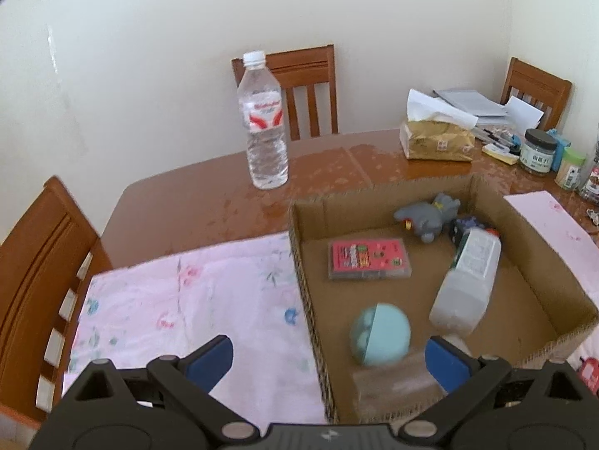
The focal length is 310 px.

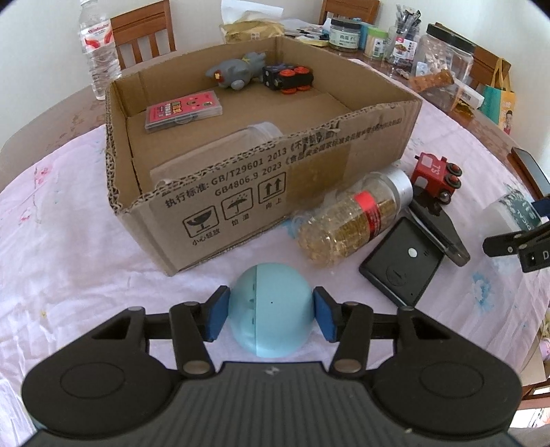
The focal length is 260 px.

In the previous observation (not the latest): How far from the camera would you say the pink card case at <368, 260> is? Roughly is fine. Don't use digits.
Three hundred twenty-eight millimetres
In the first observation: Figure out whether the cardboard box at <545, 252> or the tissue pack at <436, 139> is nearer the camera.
The cardboard box
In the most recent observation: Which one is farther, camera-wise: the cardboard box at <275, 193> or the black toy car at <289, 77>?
The black toy car
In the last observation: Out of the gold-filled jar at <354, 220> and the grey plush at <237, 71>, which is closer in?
The gold-filled jar
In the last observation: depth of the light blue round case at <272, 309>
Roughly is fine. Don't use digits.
One hundred twenty-nine millimetres
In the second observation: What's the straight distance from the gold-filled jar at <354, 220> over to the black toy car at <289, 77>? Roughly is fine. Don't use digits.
Two hundred sixteen millimetres
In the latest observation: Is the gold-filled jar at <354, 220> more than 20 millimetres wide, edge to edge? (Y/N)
Y
